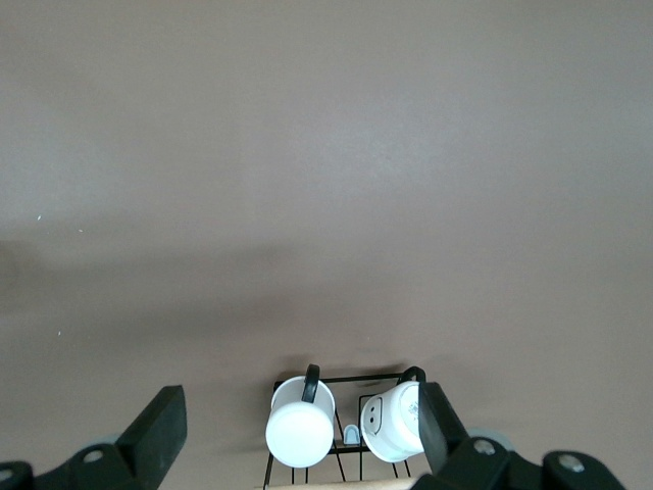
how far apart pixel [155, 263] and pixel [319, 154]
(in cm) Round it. Just about 30 cm.
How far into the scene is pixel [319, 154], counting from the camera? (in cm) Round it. Depth: 59 cm.
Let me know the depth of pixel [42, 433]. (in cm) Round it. 63 cm from the camera.
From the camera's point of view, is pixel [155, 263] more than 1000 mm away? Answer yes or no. no
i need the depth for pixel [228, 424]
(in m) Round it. Approximately 0.64 m.
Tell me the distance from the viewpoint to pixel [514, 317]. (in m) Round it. Close to 0.63 m.
